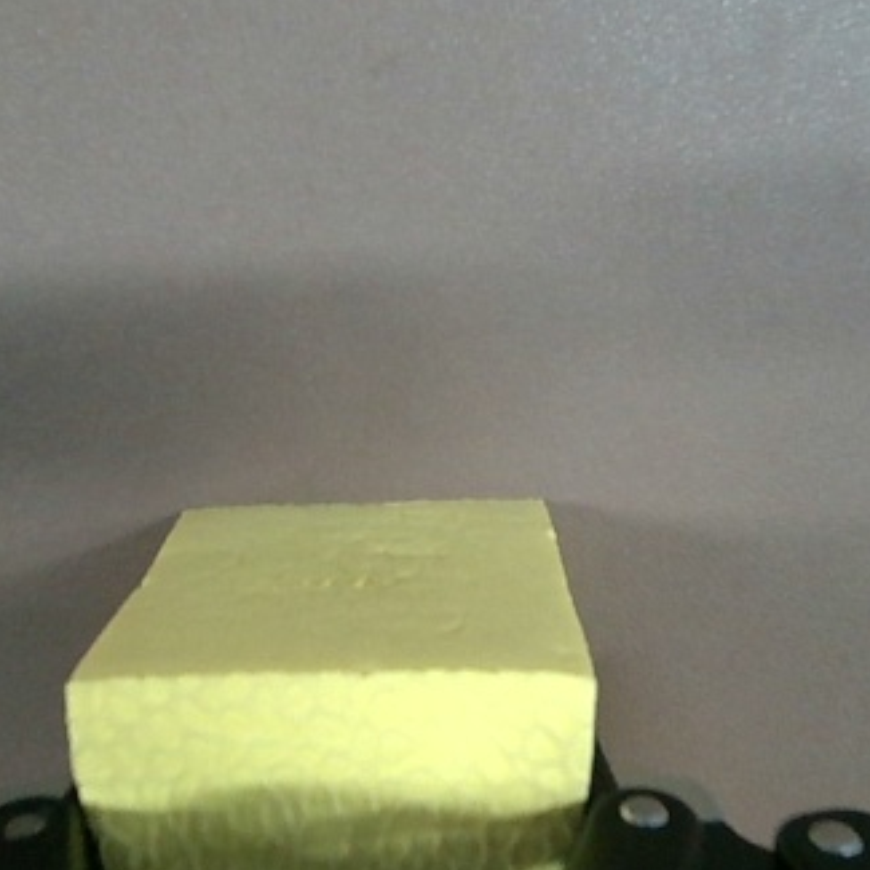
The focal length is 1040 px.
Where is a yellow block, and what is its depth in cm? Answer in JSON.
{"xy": [330, 718], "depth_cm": 10.7}
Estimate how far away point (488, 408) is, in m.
0.167
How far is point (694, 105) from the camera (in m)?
0.159
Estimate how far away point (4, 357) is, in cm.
16.6
